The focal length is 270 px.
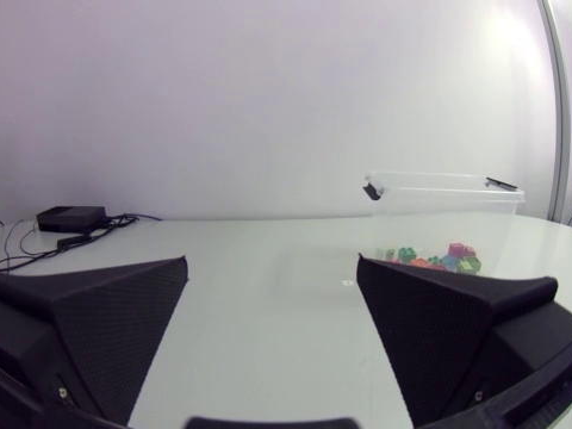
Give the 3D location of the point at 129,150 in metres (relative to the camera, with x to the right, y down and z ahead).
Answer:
(-0.486, -0.192, 0.721)

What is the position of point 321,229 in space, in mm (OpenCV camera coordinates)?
(95, 41, 726)

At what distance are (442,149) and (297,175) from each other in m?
0.515

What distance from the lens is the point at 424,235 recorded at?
379 millimetres

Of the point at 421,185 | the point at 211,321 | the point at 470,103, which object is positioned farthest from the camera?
the point at 470,103

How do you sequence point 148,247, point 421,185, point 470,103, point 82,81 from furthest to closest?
1. point 470,103
2. point 82,81
3. point 148,247
4. point 421,185

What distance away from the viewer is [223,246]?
1.998ft

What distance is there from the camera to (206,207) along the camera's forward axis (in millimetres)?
794

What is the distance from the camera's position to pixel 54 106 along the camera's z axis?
0.637m

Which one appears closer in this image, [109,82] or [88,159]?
[109,82]

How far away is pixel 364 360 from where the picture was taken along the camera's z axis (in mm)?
280

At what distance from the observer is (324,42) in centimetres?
66.9

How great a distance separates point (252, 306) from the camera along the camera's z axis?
1.286 feet

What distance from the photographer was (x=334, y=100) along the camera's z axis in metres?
0.726

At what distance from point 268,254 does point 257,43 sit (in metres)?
0.580

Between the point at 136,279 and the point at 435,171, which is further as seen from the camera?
the point at 435,171

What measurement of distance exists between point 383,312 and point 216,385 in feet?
0.799

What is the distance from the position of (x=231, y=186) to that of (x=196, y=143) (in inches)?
6.53

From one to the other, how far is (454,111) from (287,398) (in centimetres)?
95.1

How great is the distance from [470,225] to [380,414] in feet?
1.025

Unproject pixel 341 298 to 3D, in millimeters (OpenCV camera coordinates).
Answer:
(89, 135, 413)

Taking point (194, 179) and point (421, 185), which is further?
point (194, 179)

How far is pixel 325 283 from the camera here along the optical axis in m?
0.459
